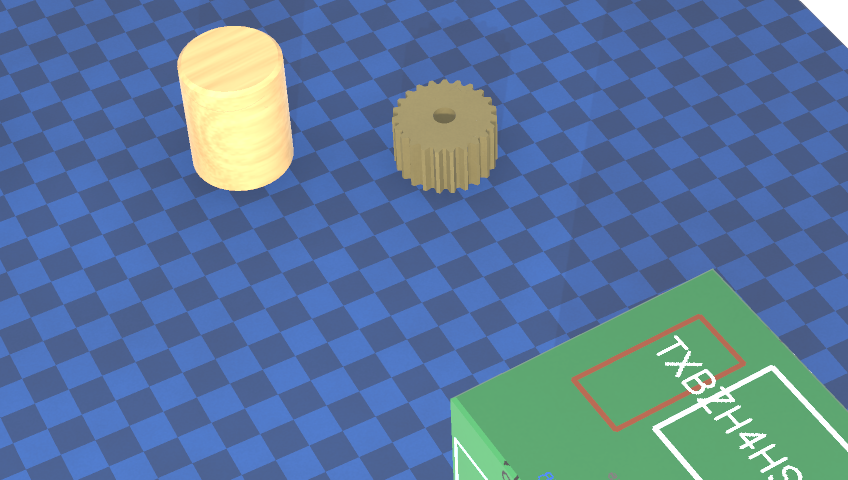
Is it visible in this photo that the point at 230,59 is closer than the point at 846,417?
No

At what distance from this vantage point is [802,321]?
669 millimetres

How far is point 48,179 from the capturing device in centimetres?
72.4

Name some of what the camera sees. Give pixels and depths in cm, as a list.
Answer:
- cylinder [236,107]: 68.6 cm

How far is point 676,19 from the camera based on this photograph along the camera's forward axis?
0.770m

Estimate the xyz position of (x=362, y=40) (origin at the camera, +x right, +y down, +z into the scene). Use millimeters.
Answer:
(-23, -74, 768)

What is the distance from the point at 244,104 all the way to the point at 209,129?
0.018m

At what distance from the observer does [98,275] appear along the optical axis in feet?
2.274

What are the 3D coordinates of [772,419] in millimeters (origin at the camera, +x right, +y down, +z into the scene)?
(64, 33, 381)

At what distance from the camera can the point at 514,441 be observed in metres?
0.380

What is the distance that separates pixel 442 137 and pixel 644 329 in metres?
0.314

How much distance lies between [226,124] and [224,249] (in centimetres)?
4.2

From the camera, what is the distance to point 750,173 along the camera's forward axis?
2.345 feet

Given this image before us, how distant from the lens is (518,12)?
0.775 meters

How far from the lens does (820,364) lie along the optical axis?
0.657 m

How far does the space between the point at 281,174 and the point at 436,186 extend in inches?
2.15

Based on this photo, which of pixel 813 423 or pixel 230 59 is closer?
pixel 813 423
